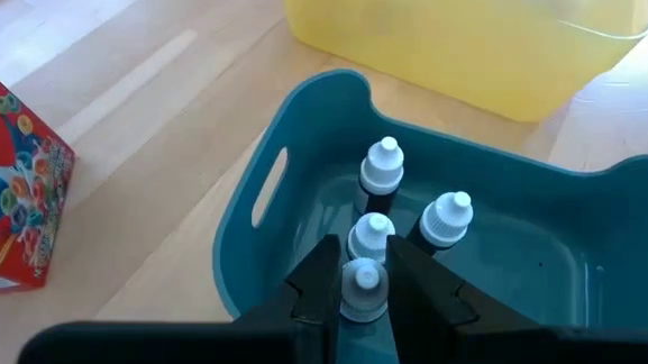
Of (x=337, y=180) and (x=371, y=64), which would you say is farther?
(x=371, y=64)

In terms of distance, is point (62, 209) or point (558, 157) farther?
point (558, 157)

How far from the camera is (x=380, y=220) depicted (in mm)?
123

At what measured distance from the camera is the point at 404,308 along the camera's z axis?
0.262 ft

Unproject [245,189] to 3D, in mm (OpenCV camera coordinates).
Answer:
(-25, 2, 118)

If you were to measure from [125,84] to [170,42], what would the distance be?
42mm

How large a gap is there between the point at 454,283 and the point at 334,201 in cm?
10.5

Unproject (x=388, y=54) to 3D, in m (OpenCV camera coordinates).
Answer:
(0.037, -0.073, 0.209)

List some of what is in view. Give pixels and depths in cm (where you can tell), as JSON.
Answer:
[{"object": "white-capped dropper bottle", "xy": [364, 288], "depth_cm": 9.8}, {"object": "grey-blue bin", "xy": [258, 201]}]

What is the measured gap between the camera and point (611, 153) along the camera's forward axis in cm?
19.9

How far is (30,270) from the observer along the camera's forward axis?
0.152 metres

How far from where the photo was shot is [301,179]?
16.2 centimetres

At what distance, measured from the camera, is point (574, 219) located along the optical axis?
0.160m

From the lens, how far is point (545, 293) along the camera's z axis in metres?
0.160

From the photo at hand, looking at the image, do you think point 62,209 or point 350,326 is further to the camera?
point 62,209

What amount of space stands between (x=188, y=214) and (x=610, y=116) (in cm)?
24.5

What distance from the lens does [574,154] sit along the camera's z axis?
19.8 centimetres

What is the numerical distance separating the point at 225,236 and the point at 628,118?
0.786 ft
